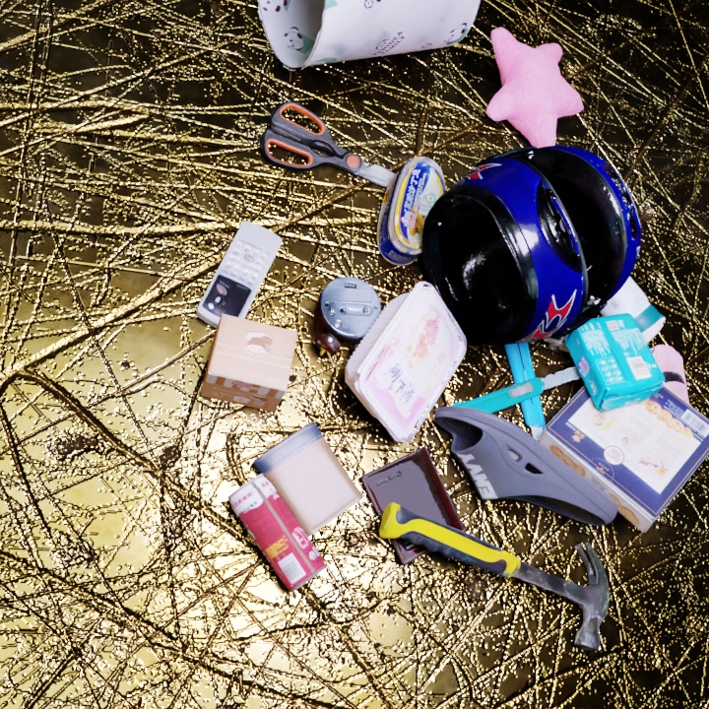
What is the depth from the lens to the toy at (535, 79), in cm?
135.5
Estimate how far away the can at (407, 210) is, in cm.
123.3
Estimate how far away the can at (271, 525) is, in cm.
105.0
